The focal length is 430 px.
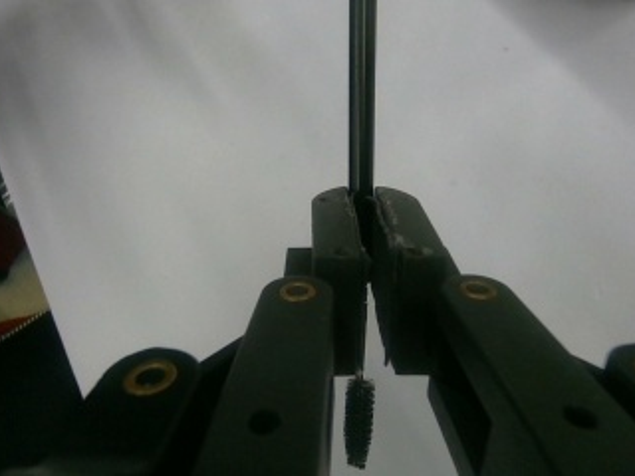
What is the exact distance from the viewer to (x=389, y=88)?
197mm

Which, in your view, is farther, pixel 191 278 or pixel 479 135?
pixel 191 278

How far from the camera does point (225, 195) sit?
21.5 centimetres

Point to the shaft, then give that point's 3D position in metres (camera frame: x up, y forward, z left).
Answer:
(362, 98), at (0.027, 0.084, -0.009)

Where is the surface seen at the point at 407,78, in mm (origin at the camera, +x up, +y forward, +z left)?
(73, 195, -41)

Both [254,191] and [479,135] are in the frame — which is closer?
[479,135]

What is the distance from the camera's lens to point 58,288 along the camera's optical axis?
0.790 feet

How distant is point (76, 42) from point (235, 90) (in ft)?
0.431

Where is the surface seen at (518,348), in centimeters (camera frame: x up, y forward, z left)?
(-1.6, 6.0, -2.8)

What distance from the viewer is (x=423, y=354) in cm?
8.0

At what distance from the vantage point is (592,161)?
161mm

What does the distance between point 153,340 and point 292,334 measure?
0.565ft

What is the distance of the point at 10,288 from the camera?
0.343m

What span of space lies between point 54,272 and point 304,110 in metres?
0.166

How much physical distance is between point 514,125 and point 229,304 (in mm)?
147

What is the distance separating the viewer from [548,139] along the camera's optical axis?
168 mm

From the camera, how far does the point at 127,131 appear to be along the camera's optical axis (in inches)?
9.76

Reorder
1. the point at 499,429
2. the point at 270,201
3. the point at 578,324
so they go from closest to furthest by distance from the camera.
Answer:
1. the point at 499,429
2. the point at 578,324
3. the point at 270,201
